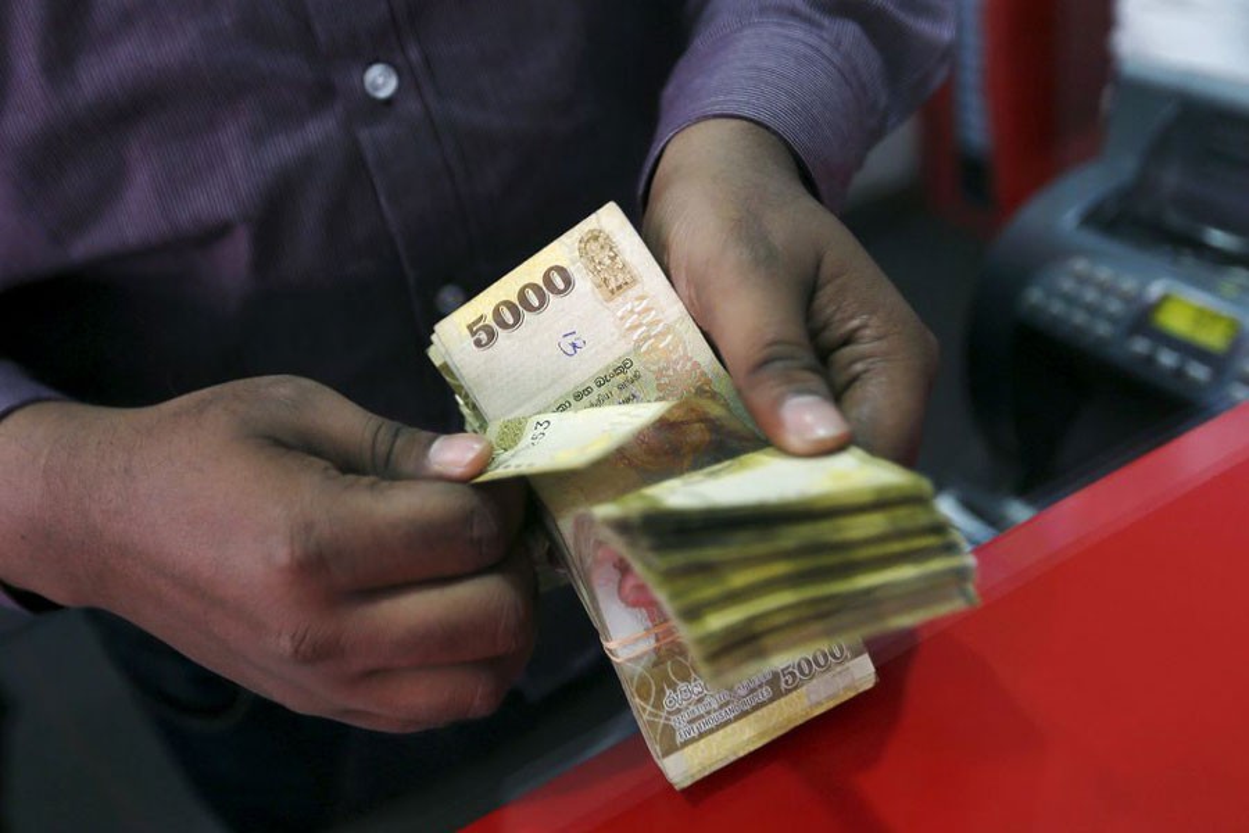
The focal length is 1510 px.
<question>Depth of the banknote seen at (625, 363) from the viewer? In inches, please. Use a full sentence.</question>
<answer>The photo places the banknote seen at (625, 363) at a depth of 17.7 in.</answer>
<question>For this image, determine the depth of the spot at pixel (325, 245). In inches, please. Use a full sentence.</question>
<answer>The spot at pixel (325, 245) lies at roughly 19.2 in from the camera.</answer>
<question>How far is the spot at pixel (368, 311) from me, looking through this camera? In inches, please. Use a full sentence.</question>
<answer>The scene depth at the spot at pixel (368, 311) is 20.1 in.</answer>
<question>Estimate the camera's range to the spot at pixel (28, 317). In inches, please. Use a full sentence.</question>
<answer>In camera coordinates, the spot at pixel (28, 317) has a depth of 18.8 in.</answer>
